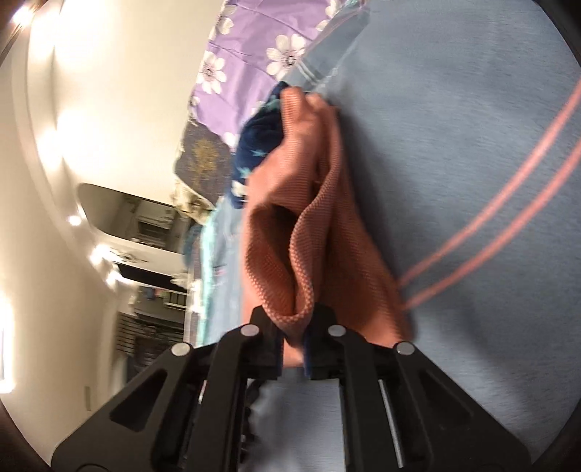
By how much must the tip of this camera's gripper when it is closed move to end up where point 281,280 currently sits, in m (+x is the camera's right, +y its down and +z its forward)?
(-0.006, -0.012, -0.026)

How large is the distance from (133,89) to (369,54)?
5.071ft

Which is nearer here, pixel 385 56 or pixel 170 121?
pixel 385 56

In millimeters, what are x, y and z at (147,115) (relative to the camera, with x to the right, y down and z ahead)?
(-986, -780, 1140)

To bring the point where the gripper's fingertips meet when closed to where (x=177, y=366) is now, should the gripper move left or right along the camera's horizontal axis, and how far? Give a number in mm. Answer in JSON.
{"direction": "left", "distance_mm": 39}

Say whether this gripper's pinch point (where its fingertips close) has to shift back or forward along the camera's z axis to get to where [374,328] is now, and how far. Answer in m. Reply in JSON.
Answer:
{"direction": "back", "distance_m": 0.023}

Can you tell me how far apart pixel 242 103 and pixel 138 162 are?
45.77 inches

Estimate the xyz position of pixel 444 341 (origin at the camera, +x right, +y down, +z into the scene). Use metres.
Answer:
(0.070, 0.051, 0.074)

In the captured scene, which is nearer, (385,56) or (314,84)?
(385,56)

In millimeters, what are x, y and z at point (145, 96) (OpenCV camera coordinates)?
(-953, -863, 1018)

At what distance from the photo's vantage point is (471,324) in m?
0.065

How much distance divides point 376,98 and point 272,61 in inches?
34.71

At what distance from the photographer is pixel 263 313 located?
0.092 m

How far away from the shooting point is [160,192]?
5.849ft

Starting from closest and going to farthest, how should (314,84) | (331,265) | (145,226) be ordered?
(331,265), (314,84), (145,226)

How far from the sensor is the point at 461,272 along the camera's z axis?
77 millimetres

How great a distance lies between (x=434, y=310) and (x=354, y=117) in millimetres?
169

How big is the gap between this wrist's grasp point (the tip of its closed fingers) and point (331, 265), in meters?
0.029

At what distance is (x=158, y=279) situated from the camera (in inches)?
147.05

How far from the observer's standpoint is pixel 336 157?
16.6 cm

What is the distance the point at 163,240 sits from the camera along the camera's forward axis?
368.6cm

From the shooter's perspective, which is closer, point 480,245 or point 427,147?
point 480,245

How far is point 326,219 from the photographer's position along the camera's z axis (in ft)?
0.433

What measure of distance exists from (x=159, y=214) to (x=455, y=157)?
14.728ft

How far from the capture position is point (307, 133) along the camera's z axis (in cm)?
17.6

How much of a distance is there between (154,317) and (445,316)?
16.367 feet

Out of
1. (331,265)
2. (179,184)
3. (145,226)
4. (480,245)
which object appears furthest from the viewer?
(145,226)
